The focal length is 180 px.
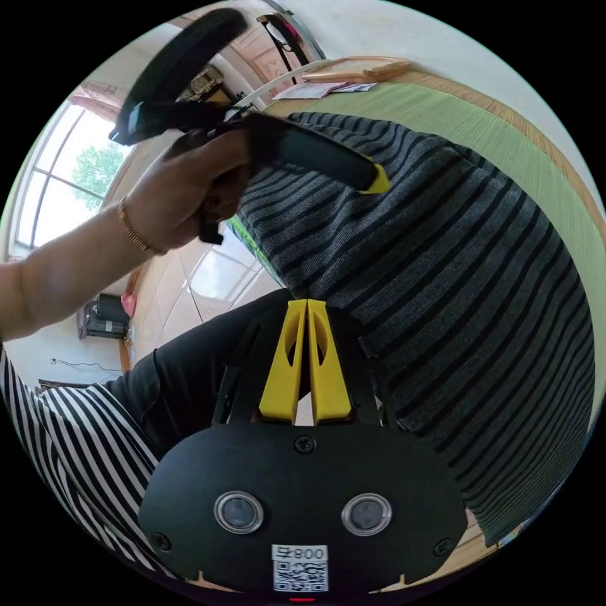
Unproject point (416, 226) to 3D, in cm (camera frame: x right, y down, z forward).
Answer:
(18.4, -13.9, 24.9)

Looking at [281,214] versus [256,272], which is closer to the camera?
[281,214]

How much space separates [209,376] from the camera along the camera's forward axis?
0.300 meters

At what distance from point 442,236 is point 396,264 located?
0.347 ft

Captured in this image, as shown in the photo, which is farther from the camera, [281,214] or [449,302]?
[281,214]

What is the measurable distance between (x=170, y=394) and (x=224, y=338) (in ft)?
0.539

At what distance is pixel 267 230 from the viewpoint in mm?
314

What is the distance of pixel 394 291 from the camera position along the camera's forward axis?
23.9 centimetres

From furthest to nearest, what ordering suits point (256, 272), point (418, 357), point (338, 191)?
point (256, 272) → point (338, 191) → point (418, 357)

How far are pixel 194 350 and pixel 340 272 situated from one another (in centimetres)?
31.2

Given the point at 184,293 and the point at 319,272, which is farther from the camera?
the point at 184,293

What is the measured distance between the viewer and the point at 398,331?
226mm

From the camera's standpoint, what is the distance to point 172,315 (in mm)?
2026

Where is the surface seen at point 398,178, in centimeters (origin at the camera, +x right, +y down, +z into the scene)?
(17.3, -24.4, 25.7)

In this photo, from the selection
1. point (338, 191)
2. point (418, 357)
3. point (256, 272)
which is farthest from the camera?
point (256, 272)

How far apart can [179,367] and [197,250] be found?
2.280m

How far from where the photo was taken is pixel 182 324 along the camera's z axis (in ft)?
6.149

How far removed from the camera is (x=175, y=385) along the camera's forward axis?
27.6cm

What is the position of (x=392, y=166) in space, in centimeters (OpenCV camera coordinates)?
(17.5, -28.8, 26.9)

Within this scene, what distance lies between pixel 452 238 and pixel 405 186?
0.125 meters

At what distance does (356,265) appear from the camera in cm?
26.0

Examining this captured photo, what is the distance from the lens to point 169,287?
86.24 inches

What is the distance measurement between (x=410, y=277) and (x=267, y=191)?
1.168 ft
